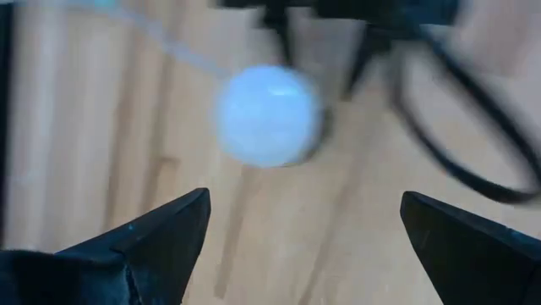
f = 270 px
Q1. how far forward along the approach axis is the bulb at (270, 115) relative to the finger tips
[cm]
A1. 4.8 centimetres

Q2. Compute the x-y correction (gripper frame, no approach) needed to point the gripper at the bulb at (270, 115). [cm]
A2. Left by 1.2 centimetres and up by 2.5 centimetres

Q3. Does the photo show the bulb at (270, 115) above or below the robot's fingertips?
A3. Above

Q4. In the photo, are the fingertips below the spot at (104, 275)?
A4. No

